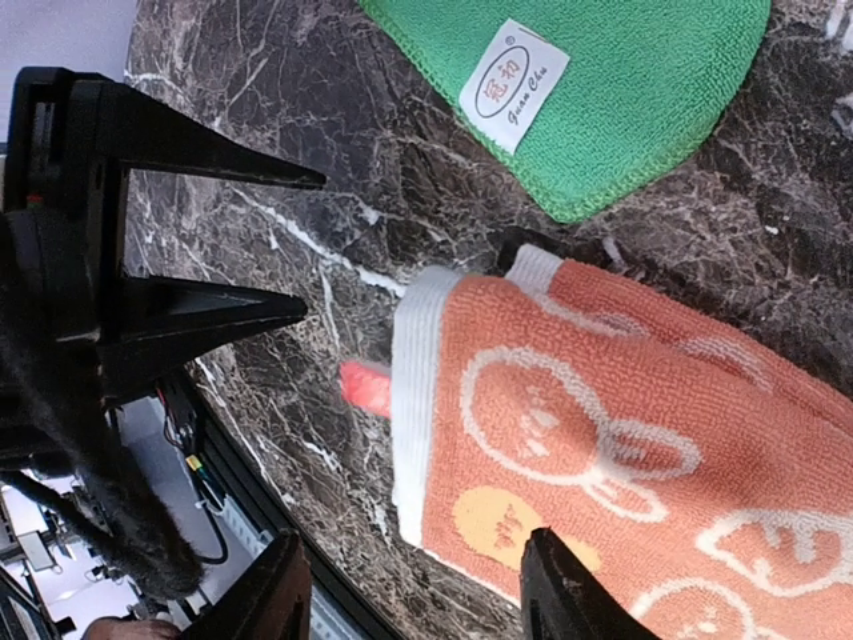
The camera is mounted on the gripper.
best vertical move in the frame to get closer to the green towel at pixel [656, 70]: up
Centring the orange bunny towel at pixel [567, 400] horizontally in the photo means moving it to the left.
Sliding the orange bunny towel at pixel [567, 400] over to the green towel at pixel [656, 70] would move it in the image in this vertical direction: up.
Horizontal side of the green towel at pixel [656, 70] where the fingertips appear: left
